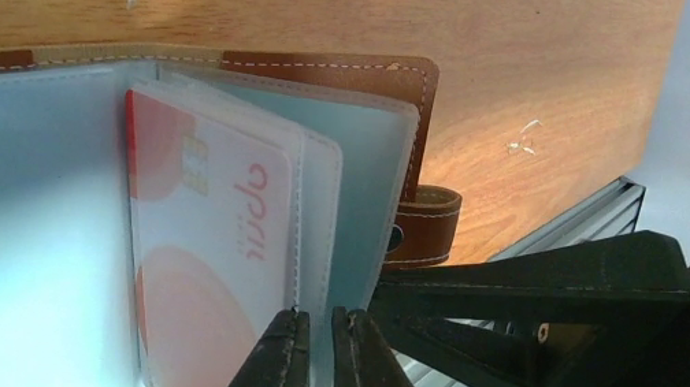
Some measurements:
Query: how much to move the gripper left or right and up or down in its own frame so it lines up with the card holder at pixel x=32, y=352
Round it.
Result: Shift 6 cm to the left and 2 cm down.
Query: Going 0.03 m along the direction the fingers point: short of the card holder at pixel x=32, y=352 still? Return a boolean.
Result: false
